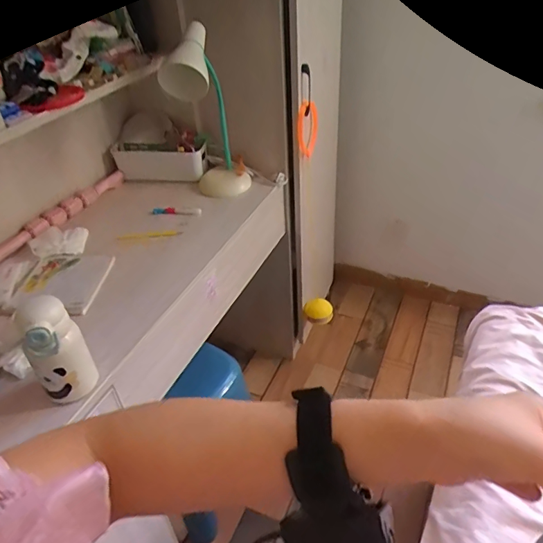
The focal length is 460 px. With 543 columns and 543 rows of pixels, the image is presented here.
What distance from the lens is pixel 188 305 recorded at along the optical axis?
94.5 centimetres

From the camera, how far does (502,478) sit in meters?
0.268

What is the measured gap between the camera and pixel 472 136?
2123 millimetres

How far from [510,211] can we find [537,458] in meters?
2.397

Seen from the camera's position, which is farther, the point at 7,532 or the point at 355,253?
the point at 355,253

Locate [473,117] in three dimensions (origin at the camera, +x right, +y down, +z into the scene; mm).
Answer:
(900, -687, 2068)

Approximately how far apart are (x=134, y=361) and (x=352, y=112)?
1.408 meters

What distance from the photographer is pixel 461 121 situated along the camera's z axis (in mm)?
2065

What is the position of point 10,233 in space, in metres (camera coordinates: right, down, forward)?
(-0.613, -0.090, 1.088)

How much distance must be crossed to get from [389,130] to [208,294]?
1320 millimetres

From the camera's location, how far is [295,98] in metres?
1.142

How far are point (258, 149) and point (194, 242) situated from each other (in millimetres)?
354

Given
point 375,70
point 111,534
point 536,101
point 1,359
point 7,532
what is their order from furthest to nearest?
point 536,101 > point 375,70 > point 111,534 > point 1,359 > point 7,532

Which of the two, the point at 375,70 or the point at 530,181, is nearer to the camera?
the point at 375,70

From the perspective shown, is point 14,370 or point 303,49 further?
point 303,49

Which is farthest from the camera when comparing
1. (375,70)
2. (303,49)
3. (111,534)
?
(375,70)

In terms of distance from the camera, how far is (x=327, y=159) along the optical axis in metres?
1.535

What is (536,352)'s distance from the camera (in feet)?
3.336

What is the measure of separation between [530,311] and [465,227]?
1385 mm

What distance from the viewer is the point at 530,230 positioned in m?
2.396

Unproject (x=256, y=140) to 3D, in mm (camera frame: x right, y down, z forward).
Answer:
(-39, -344, 1221)

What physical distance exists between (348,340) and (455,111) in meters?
1.111

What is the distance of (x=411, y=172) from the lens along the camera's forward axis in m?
2.133
